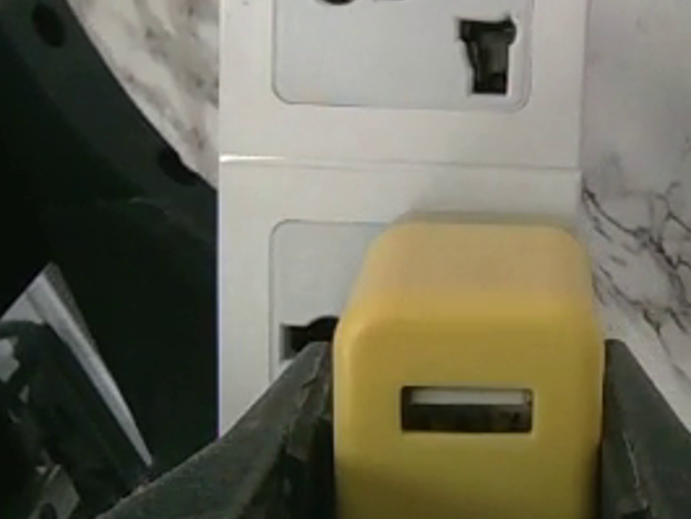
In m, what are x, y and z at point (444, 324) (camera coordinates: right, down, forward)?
(0.010, 0.006, 0.111)

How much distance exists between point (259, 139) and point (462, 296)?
49 millimetres

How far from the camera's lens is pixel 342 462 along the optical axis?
114 mm

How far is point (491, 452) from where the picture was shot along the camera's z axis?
11.2 centimetres

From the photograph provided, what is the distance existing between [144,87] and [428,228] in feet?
1.00

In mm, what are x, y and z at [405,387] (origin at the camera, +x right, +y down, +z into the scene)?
(6, 13, 113)

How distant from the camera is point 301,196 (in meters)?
0.15

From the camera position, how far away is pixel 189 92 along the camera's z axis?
40.3cm

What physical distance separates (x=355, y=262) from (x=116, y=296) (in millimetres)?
73

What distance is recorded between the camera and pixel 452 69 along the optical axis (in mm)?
145

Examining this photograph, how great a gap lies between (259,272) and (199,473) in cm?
5.7

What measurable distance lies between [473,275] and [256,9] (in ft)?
0.17

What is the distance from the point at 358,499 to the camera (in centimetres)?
11.5

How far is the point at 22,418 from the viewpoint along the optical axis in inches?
8.33

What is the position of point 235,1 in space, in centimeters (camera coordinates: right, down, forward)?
(-1.4, -3.3, 14.8)

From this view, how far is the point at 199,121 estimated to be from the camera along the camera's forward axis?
401mm

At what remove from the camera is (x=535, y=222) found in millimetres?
147
